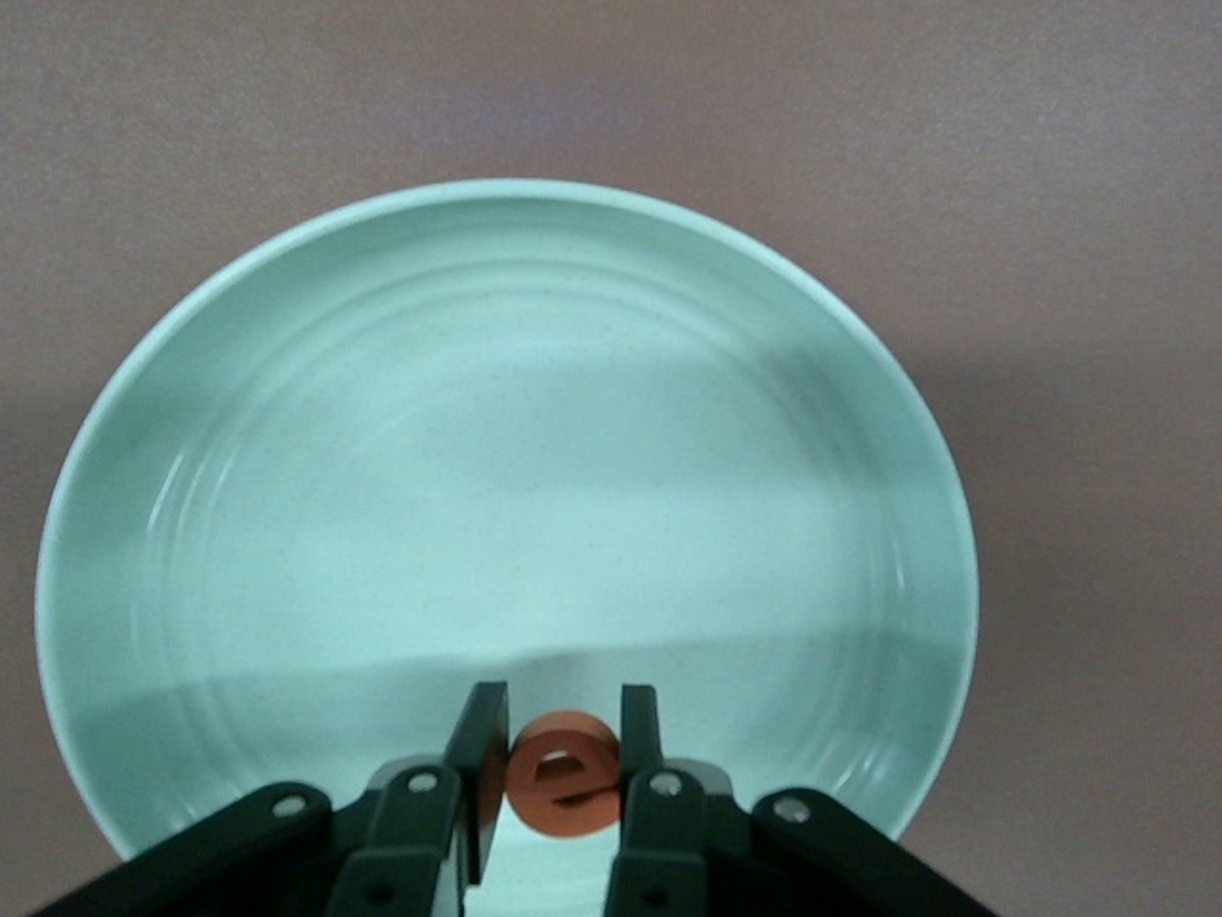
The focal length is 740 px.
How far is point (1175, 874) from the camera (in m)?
0.218
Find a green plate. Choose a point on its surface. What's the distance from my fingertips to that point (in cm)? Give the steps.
Where the fingertips would meet: at (567, 730), depth ≈ 16.4 cm
Green plate: at (344, 497), depth ≈ 16.8 cm
Forward = object depth − fingertip depth = 16.8 − 16.4 = 0.4 cm
Right of the fingertips ≈ -5.1 cm
Down from the fingertips ≈ -5.2 cm
Distance = √(forward² + right² + down²) = √(0.4² + (-5.1)² + (-5.2)²) = 7.3 cm
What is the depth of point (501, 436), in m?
0.168
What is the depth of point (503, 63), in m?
0.153
